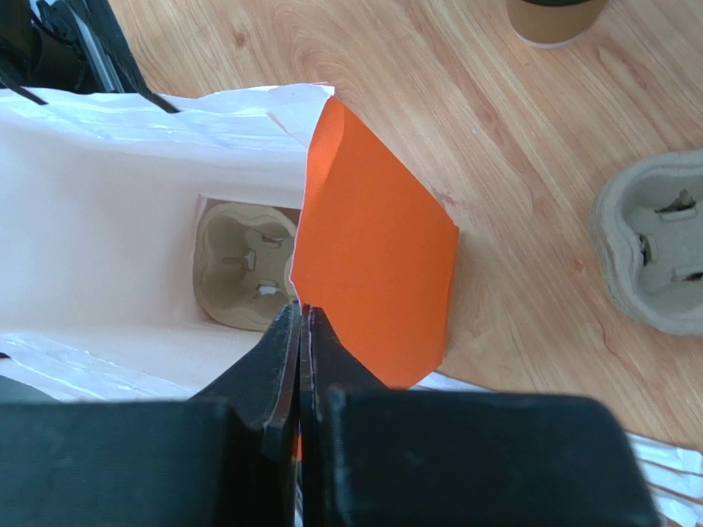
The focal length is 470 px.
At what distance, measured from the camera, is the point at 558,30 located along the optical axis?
0.36 m

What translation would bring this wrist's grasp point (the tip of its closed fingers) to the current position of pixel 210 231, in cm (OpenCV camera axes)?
(-11.0, -4.5, 26.5)

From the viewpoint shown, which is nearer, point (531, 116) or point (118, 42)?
point (531, 116)

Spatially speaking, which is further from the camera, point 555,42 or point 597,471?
point 555,42

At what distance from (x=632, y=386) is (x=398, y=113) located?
278mm

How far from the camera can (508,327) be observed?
383 millimetres

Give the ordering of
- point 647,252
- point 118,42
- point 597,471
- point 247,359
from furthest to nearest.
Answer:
point 118,42
point 647,252
point 247,359
point 597,471

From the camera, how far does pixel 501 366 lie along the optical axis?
0.38 m

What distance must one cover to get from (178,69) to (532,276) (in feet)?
1.32

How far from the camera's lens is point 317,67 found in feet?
1.45

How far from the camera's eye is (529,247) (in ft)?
1.26

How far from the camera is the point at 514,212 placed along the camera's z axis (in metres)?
0.39

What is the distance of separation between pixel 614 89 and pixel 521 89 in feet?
0.21

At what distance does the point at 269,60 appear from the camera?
0.46 meters

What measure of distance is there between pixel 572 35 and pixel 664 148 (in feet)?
0.35

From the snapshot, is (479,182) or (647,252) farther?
(479,182)

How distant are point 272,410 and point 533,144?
37.1 cm

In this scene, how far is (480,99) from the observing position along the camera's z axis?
400mm

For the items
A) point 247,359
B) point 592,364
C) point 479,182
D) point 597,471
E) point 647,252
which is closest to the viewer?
point 597,471

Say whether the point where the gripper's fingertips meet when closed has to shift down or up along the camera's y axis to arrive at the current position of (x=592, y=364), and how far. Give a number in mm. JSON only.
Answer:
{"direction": "down", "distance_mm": 57}

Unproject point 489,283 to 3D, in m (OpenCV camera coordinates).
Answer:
(0.108, 0.016, 0.389)

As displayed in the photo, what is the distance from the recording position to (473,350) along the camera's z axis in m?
0.39

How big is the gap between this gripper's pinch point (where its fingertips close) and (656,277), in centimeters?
28.3

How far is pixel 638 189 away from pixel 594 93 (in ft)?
0.36

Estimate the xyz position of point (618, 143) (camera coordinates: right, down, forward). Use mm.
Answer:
(197, -89, 372)

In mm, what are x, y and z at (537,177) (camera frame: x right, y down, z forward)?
(143, -67, 385)

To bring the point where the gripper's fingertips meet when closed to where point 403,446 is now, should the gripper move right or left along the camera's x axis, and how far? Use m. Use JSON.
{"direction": "right", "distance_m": 0.021}
